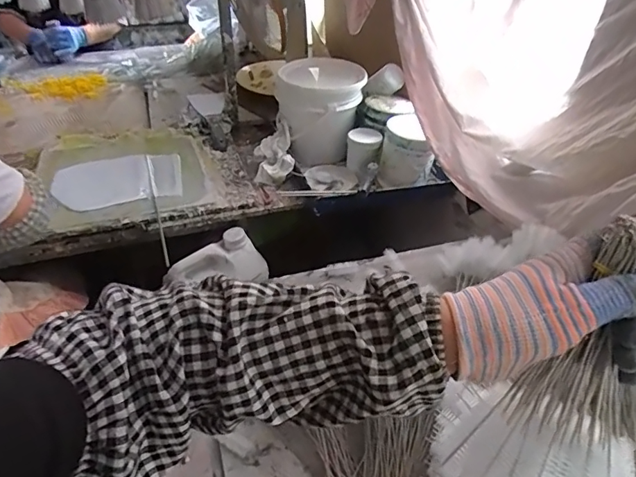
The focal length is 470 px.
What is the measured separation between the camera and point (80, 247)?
87.0cm

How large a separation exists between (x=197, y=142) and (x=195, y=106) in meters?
0.087

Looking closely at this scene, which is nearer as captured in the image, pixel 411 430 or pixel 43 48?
pixel 411 430

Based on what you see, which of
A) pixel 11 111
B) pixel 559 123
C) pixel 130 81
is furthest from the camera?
pixel 130 81

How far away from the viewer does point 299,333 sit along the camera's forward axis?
0.980ft

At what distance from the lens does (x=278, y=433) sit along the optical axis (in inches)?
21.77

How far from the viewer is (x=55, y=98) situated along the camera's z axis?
3.944ft

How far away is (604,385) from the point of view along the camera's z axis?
0.305 m

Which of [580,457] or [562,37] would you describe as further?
[562,37]

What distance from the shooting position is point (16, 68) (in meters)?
1.394

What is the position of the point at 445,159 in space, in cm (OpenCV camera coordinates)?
(23.8, -14.8, 86.7)

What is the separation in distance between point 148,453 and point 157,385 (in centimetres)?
6.1

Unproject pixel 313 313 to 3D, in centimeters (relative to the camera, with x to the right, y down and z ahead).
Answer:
(-0.3, 4.7, 29.6)

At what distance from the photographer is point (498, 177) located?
2.665 ft

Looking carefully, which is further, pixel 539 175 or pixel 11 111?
pixel 11 111

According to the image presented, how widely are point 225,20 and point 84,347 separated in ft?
3.068

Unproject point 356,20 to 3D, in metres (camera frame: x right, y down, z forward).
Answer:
(0.079, -0.444, 0.948)

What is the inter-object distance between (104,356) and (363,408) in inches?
6.37

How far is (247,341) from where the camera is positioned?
0.994 ft

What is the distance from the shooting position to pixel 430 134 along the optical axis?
88.0 cm

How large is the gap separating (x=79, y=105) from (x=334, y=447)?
43.09 inches

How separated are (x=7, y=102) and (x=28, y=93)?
56 mm

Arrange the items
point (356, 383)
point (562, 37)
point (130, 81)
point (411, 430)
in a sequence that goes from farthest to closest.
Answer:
point (130, 81)
point (562, 37)
point (411, 430)
point (356, 383)
